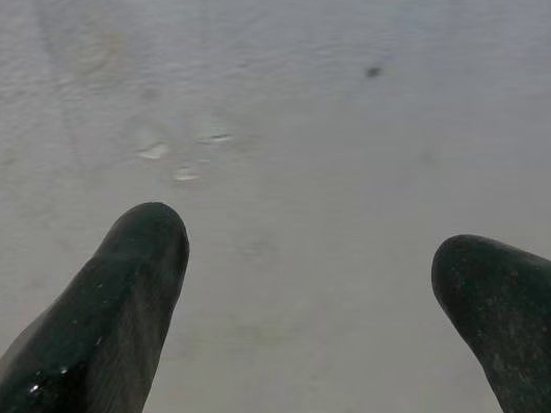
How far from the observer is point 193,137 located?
272mm

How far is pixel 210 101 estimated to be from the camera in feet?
0.862

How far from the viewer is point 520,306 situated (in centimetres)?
7.2

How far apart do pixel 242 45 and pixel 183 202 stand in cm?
11.1

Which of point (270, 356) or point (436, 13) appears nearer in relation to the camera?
point (436, 13)

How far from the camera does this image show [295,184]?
0.304 meters

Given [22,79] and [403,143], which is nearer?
[22,79]

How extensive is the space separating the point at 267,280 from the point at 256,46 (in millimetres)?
179

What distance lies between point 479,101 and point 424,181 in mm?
68

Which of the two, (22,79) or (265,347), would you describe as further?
(265,347)

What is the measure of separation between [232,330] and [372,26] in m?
0.259

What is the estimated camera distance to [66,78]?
0.793 feet

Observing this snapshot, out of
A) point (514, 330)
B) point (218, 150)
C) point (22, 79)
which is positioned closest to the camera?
point (514, 330)

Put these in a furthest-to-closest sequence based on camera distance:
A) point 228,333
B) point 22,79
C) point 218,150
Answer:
point 228,333, point 218,150, point 22,79

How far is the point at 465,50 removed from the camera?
27.7cm

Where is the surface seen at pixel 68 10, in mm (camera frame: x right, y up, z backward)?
(-108, 102, -226)

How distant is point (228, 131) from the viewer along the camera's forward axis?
274mm

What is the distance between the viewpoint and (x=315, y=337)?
1.282 ft

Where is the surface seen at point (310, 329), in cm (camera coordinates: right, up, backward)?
(3.2, -11.2, -38.3)

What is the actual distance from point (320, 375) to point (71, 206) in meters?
0.284

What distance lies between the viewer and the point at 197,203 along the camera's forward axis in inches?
11.67

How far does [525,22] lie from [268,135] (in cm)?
18.5

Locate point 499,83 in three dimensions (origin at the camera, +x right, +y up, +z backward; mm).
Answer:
(158, 87, -295)
